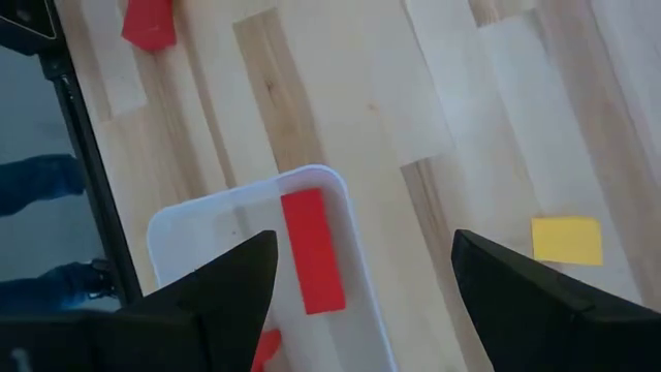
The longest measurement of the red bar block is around four inches.
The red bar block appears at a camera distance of ten inches.
